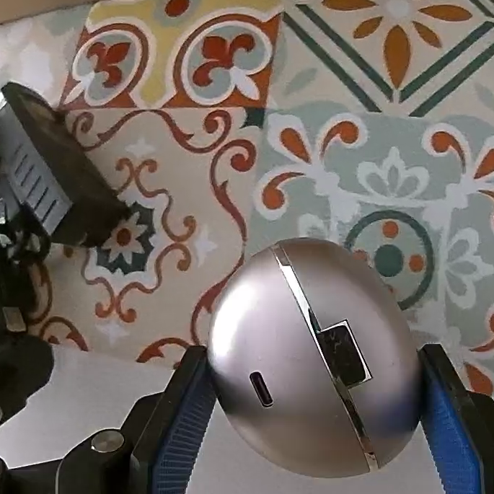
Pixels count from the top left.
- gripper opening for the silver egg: 2.0 in
